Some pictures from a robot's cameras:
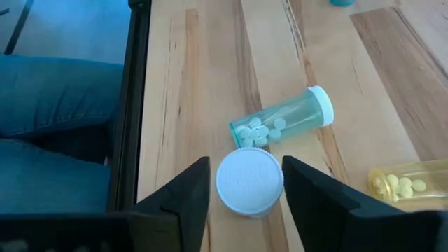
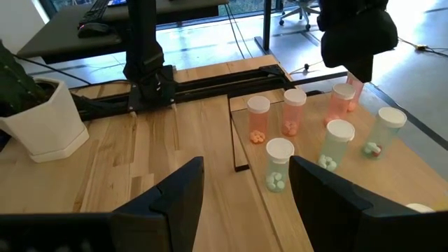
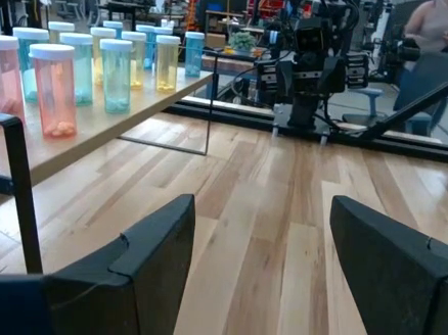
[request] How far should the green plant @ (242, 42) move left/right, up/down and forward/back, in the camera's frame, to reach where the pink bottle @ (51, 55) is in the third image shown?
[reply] left by 5.4 inches, down by 23.1 inches, back by 67.5 inches
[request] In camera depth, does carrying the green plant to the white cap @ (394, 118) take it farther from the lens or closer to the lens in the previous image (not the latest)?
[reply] closer
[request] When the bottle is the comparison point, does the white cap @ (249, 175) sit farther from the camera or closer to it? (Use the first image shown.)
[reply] closer
